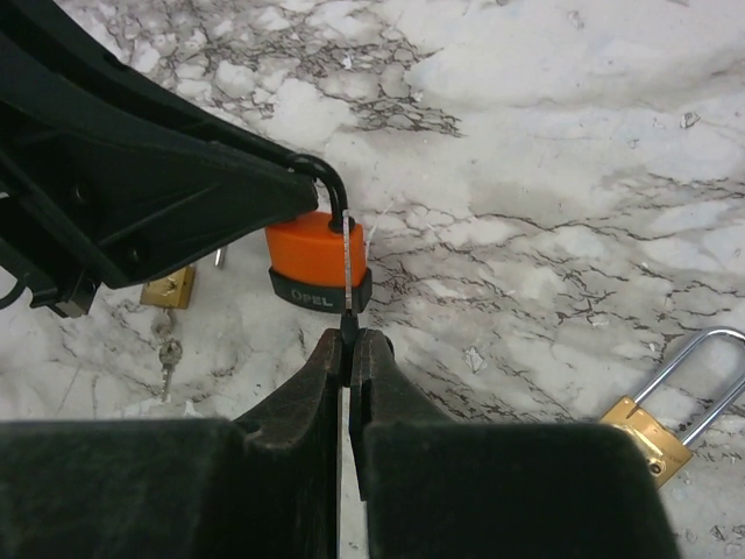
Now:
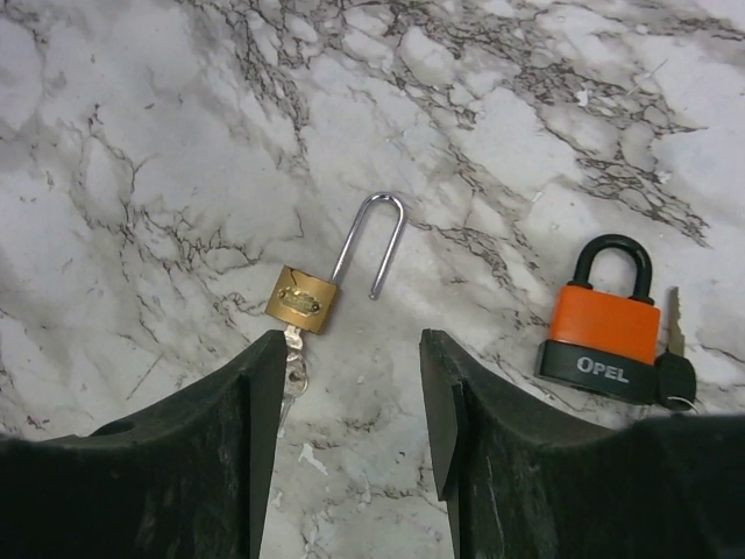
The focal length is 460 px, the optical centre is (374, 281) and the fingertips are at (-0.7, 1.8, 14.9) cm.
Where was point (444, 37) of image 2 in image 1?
[244, 60]
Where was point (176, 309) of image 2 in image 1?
[86, 326]
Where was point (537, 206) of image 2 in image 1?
[328, 154]
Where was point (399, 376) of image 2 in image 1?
[248, 323]
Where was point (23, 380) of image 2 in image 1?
out of view
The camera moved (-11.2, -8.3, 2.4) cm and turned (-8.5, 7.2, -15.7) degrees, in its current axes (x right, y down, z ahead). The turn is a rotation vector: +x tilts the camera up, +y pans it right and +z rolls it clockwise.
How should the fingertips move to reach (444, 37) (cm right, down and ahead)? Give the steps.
In image 1: (244, 60)
Lens distortion: small
Corrected for the turn = (244, 60) rotated by (8.5, -7.2, 15.7) degrees = (249, -82)
Parallax in x = 249 - 444 = -195 px
Pixels from centre = 249 - 374 = -125 px
Depth = (focal length * move right - pixels from centre * move ahead) / parallax = (460 * (-11.2) - (-125) * 2.4) / (-195) = (-5152 - (-300)) / (-195) = -4852 / (-195) = 24.9 cm
Right of the camera = (x - centre x) * depth / focal length = (444 - 374) * 24.9 / 460 = 3.8 cm
Down from the camera = (y - centre y) * depth / focal length = (37 - 281) * 24.9 / 460 = -13.2 cm
Offset = (right, down, depth) - fingertips = (3.8, -13.2, 24.9) - (-0.7, 1.8, 14.9) = (4.5, -15.0, 10.0) cm
Is that point where the fingertips would close? no
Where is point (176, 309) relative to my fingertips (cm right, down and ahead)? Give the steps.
In image 1: (86, 326)
Lens distortion: small
Corrected for the turn = (86, 326) rotated by (8.5, -7.2, 15.7) degrees = (3, 163)
Parallax in x = 3 - 176 = -173 px
Pixels from centre = 3 - 374 = -371 px
Depth = (focal length * move right - pixels from centre * move ahead) / parallax = (460 * (-11.2) - (-371) * 2.4) / (-173) = (-5152 - (-890.4)) / (-173) = -4261.6 / (-173) = 24.6 cm
Right of the camera = (x - centre x) * depth / focal length = (176 - 374) * 24.6 / 460 = -10.6 cm
Down from the camera = (y - centre y) * depth / focal length = (309 - 281) * 24.6 / 460 = 1.5 cm
Offset = (right, down, depth) - fingertips = (-10.6, 1.5, 24.6) - (-0.7, 1.8, 14.9) = (-9.9, -0.3, 9.7) cm
Is that point where the fingertips would close? no
